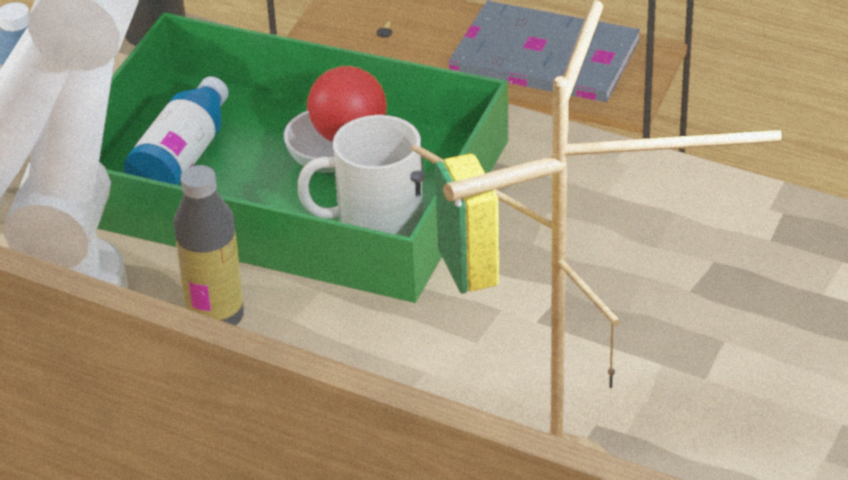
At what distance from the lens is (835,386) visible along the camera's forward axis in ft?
6.279

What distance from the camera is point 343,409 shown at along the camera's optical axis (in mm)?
1341

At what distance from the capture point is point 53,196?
192.2 cm

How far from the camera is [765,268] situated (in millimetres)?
2037

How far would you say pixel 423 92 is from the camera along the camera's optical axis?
86.34 inches

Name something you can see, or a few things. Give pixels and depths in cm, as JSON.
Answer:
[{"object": "mug", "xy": [371, 176], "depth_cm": 200.3}, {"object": "bottle", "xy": [179, 134], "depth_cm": 213.3}]

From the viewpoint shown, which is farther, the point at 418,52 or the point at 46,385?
the point at 418,52

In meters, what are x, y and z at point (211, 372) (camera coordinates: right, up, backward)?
(-0.135, -0.084, -1.383)

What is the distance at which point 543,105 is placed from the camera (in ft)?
10.574

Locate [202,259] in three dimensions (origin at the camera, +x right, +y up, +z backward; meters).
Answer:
(-0.197, -0.017, -1.935)

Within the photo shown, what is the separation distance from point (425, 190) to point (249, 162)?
7.25 inches

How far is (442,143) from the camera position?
219.4 cm

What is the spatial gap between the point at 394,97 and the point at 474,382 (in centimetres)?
39.7

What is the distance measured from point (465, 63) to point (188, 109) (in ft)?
3.819

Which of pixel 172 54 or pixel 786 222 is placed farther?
pixel 172 54

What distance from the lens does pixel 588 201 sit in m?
2.121

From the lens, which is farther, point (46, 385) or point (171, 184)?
point (171, 184)

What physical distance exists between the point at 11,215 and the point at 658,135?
191.5 centimetres
